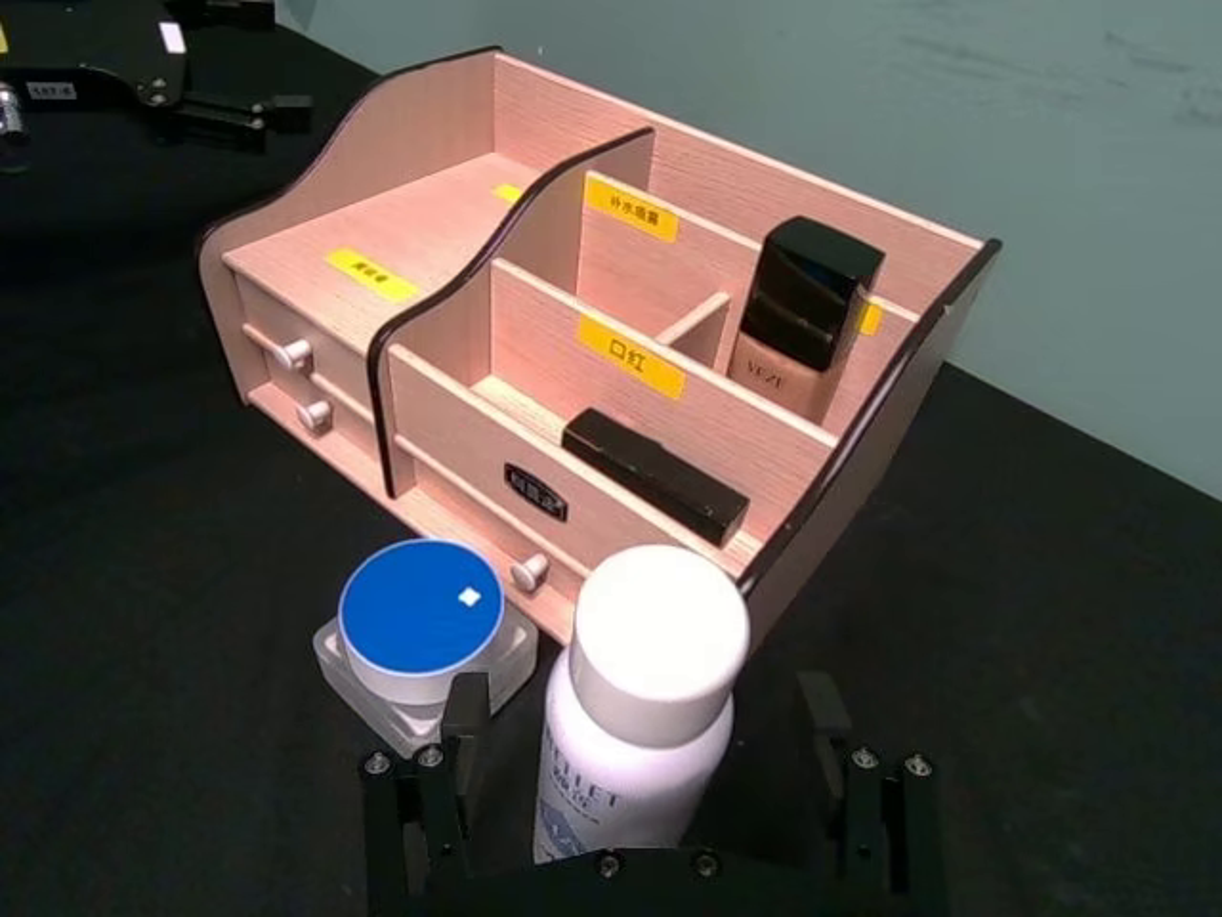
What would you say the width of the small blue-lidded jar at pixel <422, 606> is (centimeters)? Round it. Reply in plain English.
The real-world width of the small blue-lidded jar at pixel <422, 606> is close to 5 centimeters.

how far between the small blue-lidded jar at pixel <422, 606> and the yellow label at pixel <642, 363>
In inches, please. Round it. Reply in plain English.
The estimated distance from the yellow label at pixel <642, 363> to the small blue-lidded jar at pixel <422, 606> is 5 inches.

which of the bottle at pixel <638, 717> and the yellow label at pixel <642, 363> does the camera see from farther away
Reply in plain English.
In this photo, of the bottle at pixel <638, 717> and the yellow label at pixel <642, 363>, the more distant one is the yellow label.

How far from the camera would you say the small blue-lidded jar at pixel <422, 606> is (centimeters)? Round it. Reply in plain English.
Measured from the camera, the small blue-lidded jar at pixel <422, 606> is 25 centimeters away.

